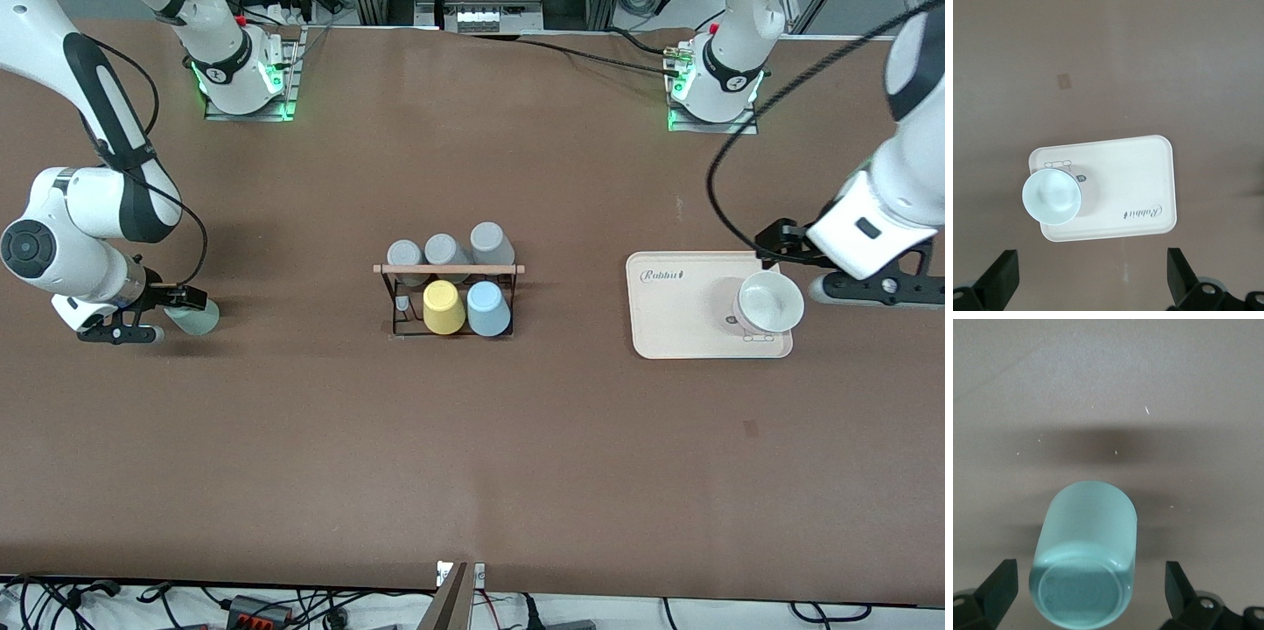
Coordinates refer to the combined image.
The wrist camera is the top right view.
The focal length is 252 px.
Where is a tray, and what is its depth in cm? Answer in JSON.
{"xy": [1139, 167], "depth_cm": 54.0}
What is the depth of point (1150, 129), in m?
0.524
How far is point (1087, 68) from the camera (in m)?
0.505
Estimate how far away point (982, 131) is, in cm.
53.9
